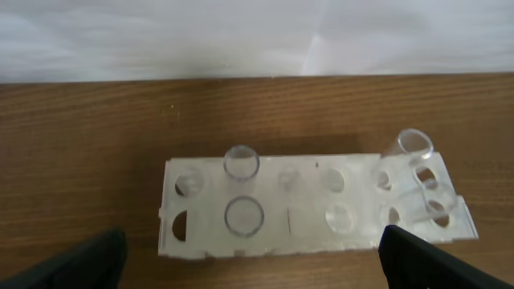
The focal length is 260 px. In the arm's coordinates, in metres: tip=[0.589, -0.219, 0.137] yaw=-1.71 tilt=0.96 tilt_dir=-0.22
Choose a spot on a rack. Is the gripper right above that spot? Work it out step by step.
Rack: at (313, 204)
Going straight down, the gripper lands at: (246, 253)
Gap right in the picture ~ 0.038 m
Gap up in the picture ~ 0.029 m
Picture right, in the arm's axes = (cos(yaw), sin(yaw)) = (cos(-1.71), sin(-1.71)) = (-0.139, -0.990)
Picture up, in the arm's axes = (-sin(yaw), cos(yaw)) = (0.990, -0.139)
Move = gap right * picture right + gap up * picture up = 0.038 * (-0.139, -0.990) + 0.029 * (0.990, -0.139) = (0.023, -0.042) m
New position = tip + move = (0.589, -0.219) + (0.023, -0.042) = (0.612, -0.261) m
Distance to move = sqrt(0.023**2 + (-0.042)**2) = 0.048 m
Lined up (within 0.02 m)? 0.048 >= 0.02, so no
